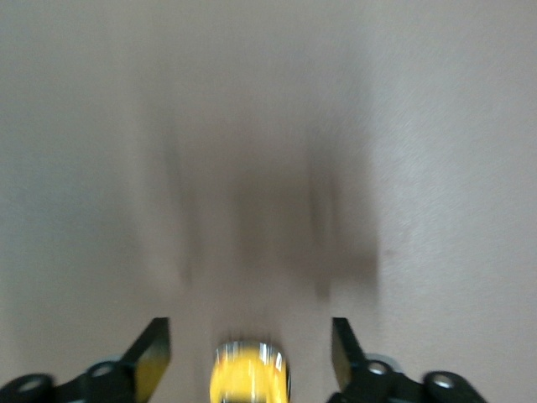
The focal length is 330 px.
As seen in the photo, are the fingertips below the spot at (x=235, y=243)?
yes
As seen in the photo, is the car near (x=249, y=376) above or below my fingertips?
below
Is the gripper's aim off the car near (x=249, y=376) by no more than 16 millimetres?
no
